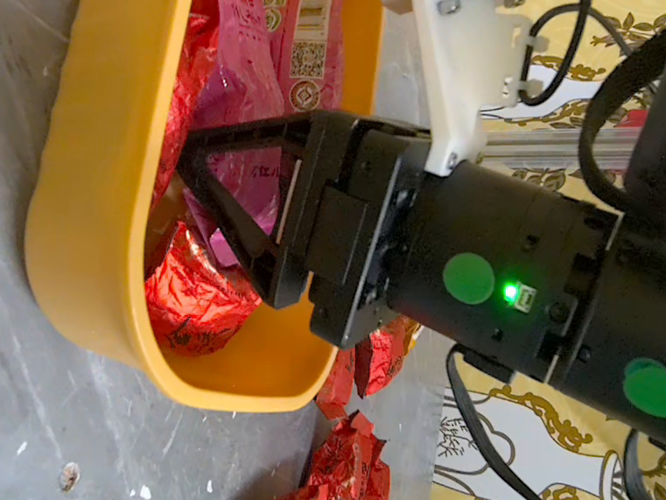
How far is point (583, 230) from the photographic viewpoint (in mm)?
187

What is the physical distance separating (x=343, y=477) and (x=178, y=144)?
0.970 feet

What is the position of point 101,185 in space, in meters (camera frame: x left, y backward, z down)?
(0.070, -0.165, -0.018)

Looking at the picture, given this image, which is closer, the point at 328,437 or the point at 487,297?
the point at 487,297

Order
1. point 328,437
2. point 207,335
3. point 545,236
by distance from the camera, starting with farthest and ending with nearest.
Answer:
point 328,437, point 207,335, point 545,236

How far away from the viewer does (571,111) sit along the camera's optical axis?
905 mm

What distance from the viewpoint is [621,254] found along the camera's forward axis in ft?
0.594

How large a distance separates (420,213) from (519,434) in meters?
0.730

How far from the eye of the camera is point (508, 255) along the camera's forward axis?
0.624ft

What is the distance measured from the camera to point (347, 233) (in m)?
0.187

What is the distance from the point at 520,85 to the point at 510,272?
0.222 ft

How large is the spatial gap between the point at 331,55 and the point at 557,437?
69.7cm

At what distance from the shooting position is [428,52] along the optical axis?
202 mm

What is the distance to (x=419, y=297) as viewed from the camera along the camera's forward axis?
0.205m

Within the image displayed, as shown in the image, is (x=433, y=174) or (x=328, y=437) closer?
(x=433, y=174)

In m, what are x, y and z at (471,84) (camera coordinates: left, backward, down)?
(-0.046, -0.211, -0.054)

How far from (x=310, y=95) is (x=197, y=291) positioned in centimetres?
11.3

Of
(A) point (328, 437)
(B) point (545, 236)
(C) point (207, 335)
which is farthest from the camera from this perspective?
(A) point (328, 437)

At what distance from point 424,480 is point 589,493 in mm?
213

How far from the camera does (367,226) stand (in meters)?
0.185

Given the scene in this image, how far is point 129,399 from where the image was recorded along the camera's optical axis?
0.252 m

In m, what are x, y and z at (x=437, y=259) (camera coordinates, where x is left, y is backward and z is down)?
(-0.032, -0.198, 0.002)
